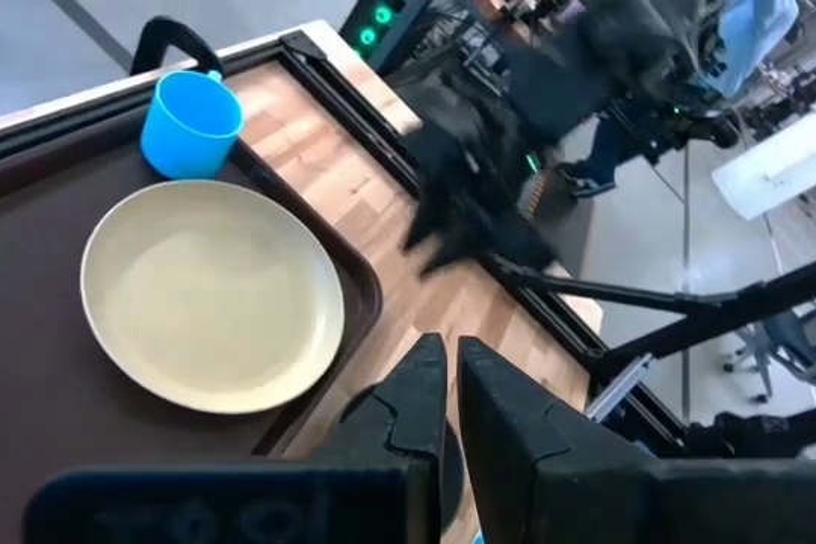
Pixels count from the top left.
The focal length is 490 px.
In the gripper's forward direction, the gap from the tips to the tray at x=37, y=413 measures 214 mm.
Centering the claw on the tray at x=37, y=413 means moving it 297 mm to the left and 170 mm down.
